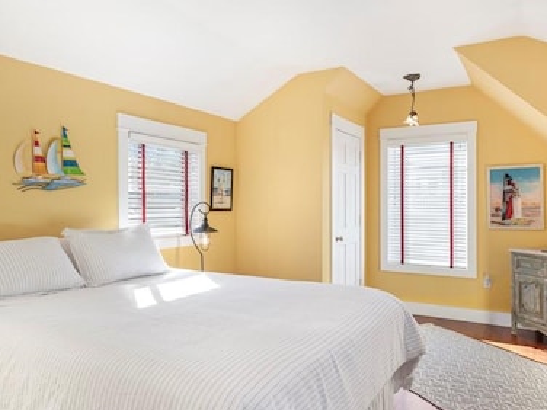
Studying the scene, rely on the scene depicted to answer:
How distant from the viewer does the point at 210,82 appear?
4.09m

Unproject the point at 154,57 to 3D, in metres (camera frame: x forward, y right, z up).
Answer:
(3.50, -0.92, 1.15)

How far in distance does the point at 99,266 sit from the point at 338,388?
184 cm

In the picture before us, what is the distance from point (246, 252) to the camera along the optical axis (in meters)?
4.80

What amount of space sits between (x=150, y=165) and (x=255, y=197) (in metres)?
1.24

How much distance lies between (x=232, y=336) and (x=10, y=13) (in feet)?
7.62

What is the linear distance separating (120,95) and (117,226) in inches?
41.8

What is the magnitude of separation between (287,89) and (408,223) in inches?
81.6

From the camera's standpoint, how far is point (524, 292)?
13.4ft

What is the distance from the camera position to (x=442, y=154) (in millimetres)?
4911

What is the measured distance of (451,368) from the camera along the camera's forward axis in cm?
341

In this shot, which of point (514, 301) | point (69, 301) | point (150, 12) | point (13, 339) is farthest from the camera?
point (514, 301)

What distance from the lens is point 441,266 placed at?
4.92 m

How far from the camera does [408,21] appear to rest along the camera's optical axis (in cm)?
317

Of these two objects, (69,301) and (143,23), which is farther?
(143,23)

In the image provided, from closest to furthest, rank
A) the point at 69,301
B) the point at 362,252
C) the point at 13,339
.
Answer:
the point at 13,339
the point at 69,301
the point at 362,252

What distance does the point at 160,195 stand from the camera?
406 cm

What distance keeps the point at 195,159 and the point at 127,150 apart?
2.78 feet

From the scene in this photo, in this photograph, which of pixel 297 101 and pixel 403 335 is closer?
pixel 403 335

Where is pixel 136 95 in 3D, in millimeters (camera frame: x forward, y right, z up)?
(3767, -1154, 920)

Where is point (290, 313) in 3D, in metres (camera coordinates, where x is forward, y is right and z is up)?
(2.03, 0.08, -0.50)

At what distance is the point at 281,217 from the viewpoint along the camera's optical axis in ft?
15.0
